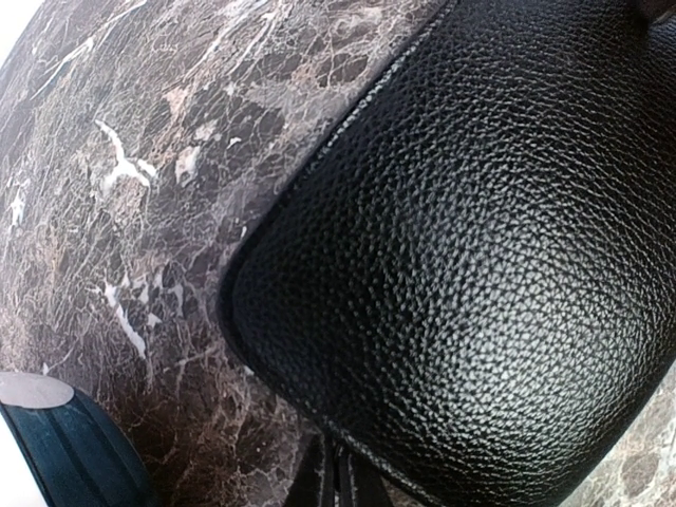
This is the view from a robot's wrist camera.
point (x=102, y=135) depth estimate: 6.1 in
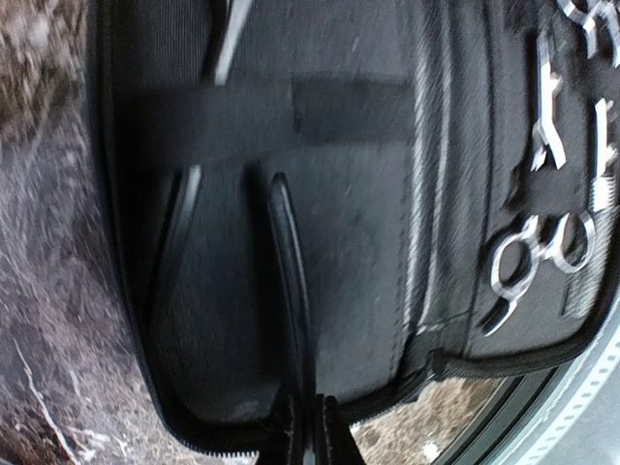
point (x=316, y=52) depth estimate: 3.1 in
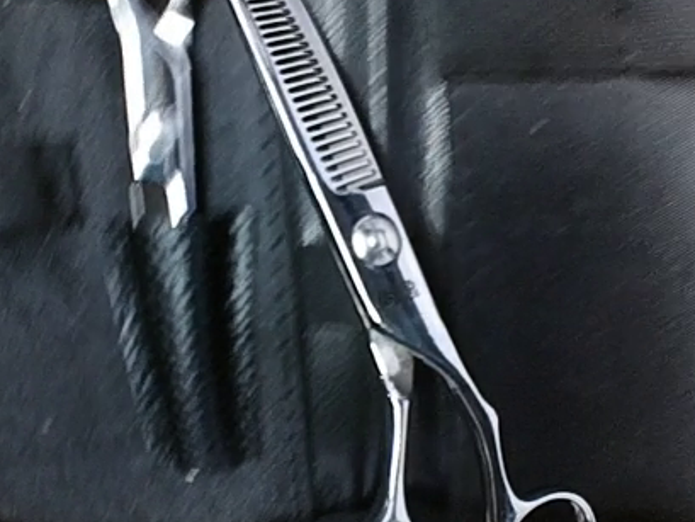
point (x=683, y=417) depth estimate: 4.2 in
